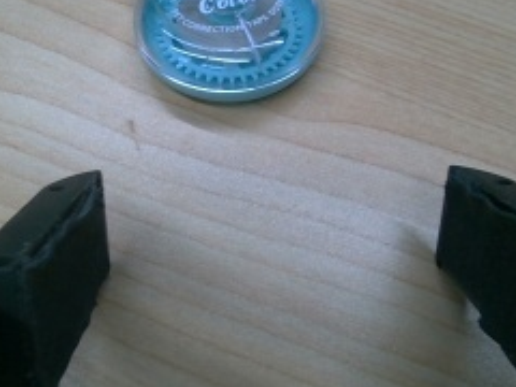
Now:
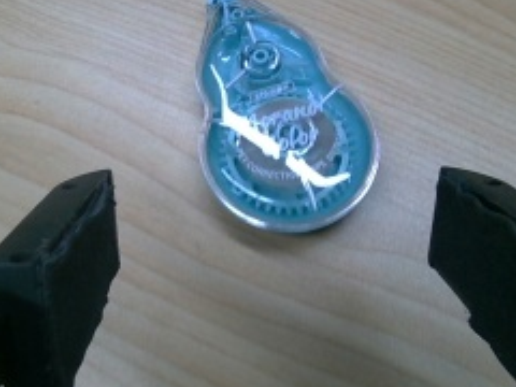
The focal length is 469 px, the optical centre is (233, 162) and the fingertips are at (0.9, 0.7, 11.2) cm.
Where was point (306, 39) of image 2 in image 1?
out of view
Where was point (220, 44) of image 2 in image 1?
out of view
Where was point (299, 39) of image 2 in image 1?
out of view
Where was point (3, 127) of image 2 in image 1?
out of view
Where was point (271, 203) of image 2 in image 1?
[213, 73]
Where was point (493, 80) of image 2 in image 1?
out of view
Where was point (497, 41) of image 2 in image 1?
out of view
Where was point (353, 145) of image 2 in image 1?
[299, 21]
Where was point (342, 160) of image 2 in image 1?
[289, 34]
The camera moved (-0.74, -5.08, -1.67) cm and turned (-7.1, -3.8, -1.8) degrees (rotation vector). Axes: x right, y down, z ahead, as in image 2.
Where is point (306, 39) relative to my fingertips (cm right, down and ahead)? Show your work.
Match in image 1: out of view, so can't triangulate
Depth: about 15.0 cm
Right of the camera = (x - centre x) * depth / focal length = (306 - 233) * 15.0 / 469 = 2.3 cm
Down from the camera = (y - centre y) * depth / focal length = (39 - 162) * 15.0 / 469 = -3.9 cm
From the fingertips = (right, down, depth) - fingertips = (2.3, -3.9, 15.0) - (0.9, 0.7, 11.2) = (1.4, -4.6, 3.8) cm
Between the fingers? no
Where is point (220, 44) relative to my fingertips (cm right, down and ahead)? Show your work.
Match in image 1: out of view, so can't triangulate
Depth: about 15.1 cm
Right of the camera = (x - centre x) * depth / focal length = (220 - 233) * 15.1 / 469 = -0.4 cm
Down from the camera = (y - centre y) * depth / focal length = (44 - 162) * 15.1 / 469 = -3.8 cm
From the fingertips = (right, down, depth) - fingertips = (-0.4, -3.8, 15.1) - (0.9, 0.7, 11.2) = (-1.3, -4.5, 3.9) cm
Between the fingers? no
